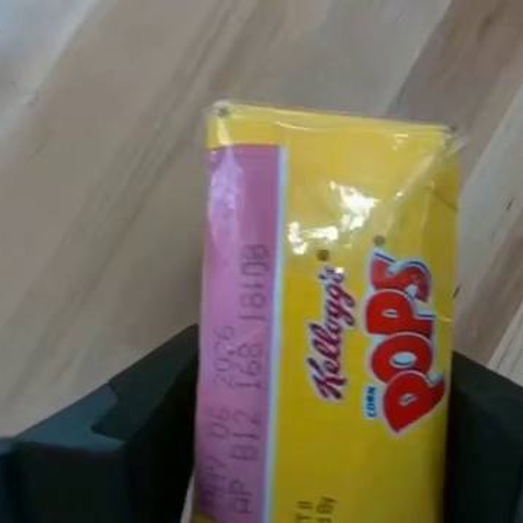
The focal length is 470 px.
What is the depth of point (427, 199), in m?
0.070
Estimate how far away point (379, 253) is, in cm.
6.8
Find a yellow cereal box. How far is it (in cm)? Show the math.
Location: (330, 273)
Opposite edges: (202, 312), (450, 322)
Span in pixels = √((450 - 202)² + (322 - 312)²) = 248 px
True span ≈ 3.7 cm
Depth = focal length × true span / span in pixels = 470 × 3.7 / 248 = 7.0 cm
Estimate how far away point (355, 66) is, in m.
0.202
